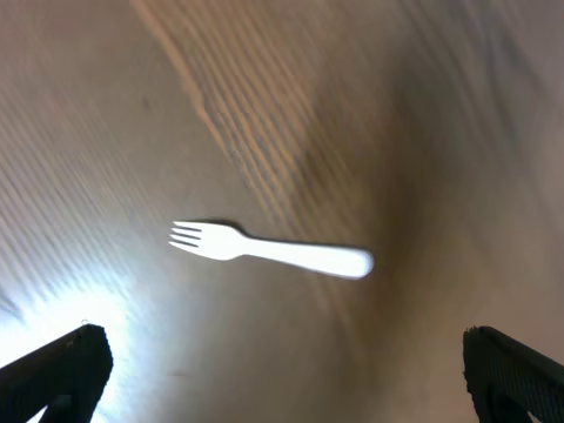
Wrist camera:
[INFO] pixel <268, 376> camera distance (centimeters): 30.8
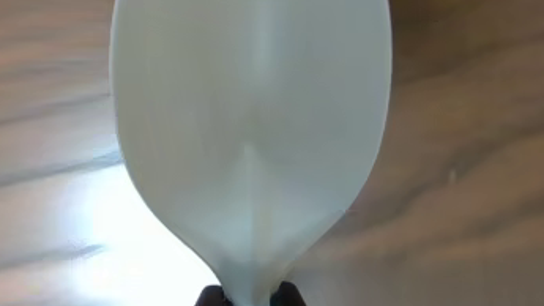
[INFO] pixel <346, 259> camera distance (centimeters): 15.3
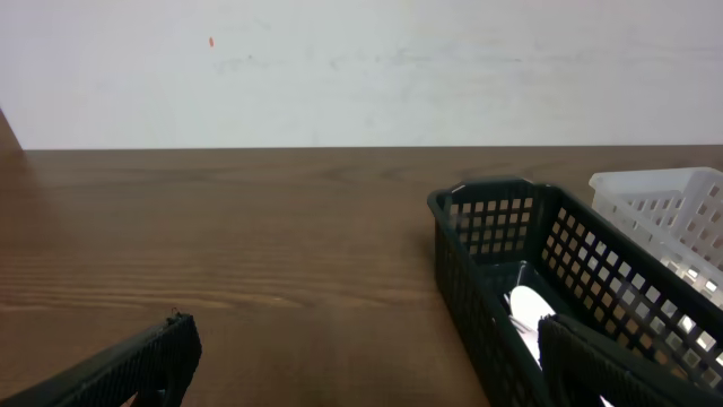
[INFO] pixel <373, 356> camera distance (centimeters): 28.0
